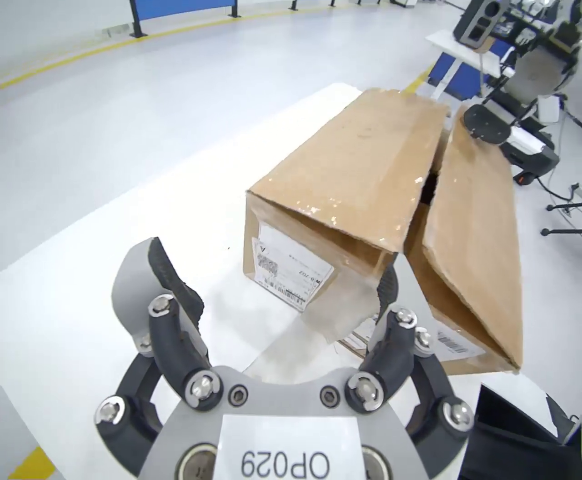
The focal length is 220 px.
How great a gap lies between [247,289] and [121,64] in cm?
249.0

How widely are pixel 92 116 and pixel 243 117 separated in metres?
1.00

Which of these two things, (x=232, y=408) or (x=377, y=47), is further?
(x=377, y=47)

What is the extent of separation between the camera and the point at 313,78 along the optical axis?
2.11m

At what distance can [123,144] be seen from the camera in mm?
1256

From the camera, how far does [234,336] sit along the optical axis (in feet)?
0.87

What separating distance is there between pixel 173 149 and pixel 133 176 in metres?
0.30

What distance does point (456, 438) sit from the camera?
59mm

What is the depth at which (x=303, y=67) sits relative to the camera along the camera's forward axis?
86.43 inches

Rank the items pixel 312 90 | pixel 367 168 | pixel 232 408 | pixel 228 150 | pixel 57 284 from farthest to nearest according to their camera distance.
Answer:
pixel 312 90 → pixel 228 150 → pixel 57 284 → pixel 367 168 → pixel 232 408

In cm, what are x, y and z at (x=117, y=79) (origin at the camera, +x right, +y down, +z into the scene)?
(-128.9, -129.1, 157.9)

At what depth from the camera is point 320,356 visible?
270 millimetres

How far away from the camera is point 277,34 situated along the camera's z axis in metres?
2.57

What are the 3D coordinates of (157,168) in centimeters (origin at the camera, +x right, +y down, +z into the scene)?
(-71.0, -43.5, 121.5)

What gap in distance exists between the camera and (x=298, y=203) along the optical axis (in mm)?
167

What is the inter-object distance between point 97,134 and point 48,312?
1.53 meters

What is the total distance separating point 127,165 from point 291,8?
4099 millimetres

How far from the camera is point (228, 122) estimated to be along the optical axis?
5.025 feet

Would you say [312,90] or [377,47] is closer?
[312,90]

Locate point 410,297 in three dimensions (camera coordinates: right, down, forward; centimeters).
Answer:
(5.7, 2.3, 9.5)

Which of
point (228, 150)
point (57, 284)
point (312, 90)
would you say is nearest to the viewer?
point (57, 284)

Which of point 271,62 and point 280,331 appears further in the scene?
point 271,62

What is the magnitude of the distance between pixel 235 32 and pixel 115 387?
3.42 meters
